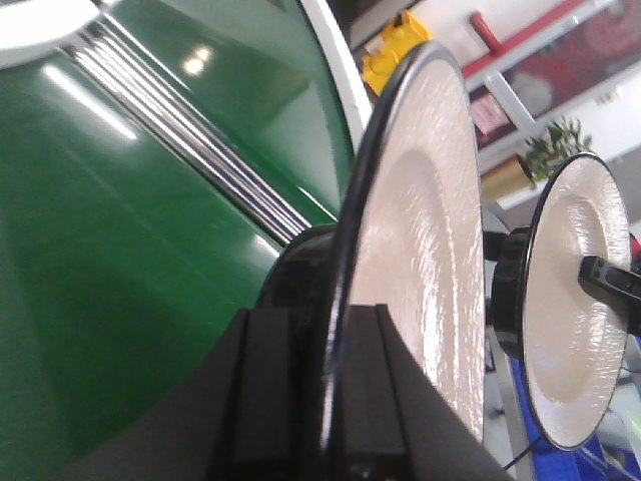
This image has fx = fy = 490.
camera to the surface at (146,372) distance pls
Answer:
roughly 41.5 cm
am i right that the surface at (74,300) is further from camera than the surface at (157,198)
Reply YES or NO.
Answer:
NO
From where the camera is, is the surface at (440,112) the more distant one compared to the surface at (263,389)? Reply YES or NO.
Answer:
YES
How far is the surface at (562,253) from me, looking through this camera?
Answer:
roughly 39.7 cm
